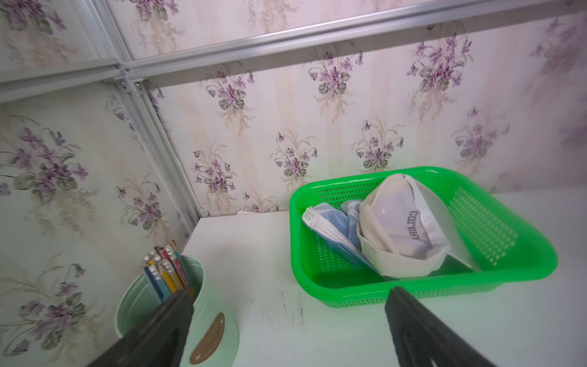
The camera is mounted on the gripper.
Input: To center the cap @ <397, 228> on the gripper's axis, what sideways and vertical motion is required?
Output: Right 218 millimetres; down 180 millimetres
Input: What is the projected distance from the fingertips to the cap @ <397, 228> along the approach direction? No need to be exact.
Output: ~268 millimetres
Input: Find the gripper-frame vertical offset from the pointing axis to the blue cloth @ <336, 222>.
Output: Down 169 millimetres
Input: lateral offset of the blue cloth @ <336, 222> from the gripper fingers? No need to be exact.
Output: Right 95 millimetres
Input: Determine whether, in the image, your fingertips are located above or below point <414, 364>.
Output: Above
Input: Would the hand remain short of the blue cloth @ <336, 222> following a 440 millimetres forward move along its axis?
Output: Nope
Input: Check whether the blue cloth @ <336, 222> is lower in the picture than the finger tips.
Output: Nope
